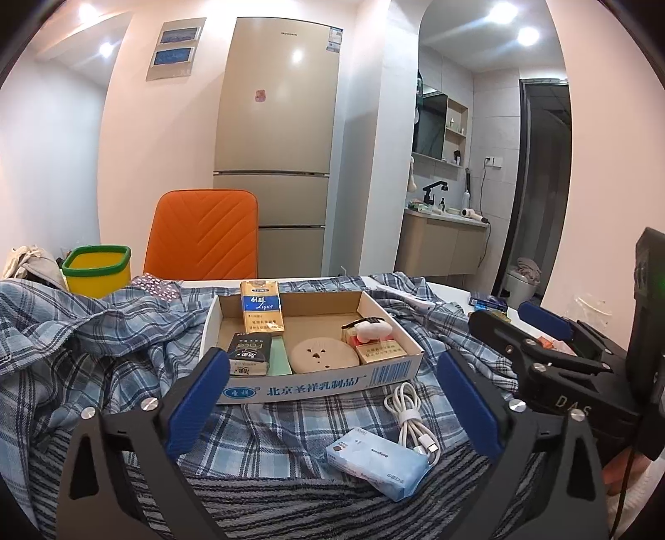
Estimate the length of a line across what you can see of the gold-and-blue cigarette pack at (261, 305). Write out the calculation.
Real size ≈ 5.5 cm
Edges: (241, 309), (280, 303)
Size in pixels = sqrt((280 - 241)^2 + (309 - 303)^2) = 39 px
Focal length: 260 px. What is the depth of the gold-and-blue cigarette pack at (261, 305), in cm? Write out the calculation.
Depth = focal length * real size / size in pixels = 260 * 5.5 / 39 = 36.7 cm
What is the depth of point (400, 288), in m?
0.54
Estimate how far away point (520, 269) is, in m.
2.00
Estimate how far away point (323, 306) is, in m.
0.41
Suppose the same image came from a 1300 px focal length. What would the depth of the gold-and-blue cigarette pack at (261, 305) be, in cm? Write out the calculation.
Depth = focal length * real size / size in pixels = 1300 * 5.5 / 39 = 183.3 cm
